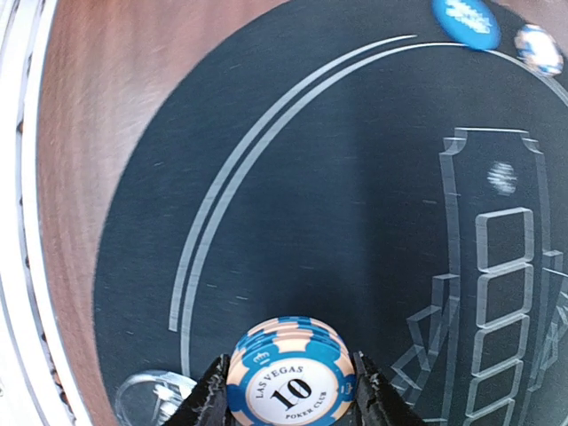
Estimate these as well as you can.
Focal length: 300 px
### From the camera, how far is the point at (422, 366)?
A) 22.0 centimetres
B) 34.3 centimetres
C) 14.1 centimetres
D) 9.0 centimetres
C)

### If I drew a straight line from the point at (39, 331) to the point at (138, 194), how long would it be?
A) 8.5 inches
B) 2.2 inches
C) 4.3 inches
C)

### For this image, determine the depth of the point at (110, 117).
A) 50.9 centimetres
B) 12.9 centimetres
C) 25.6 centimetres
B)

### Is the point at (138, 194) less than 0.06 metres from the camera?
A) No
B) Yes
A)

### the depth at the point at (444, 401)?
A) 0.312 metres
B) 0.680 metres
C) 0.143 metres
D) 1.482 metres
C)

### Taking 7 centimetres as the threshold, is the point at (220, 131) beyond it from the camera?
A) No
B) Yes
B)

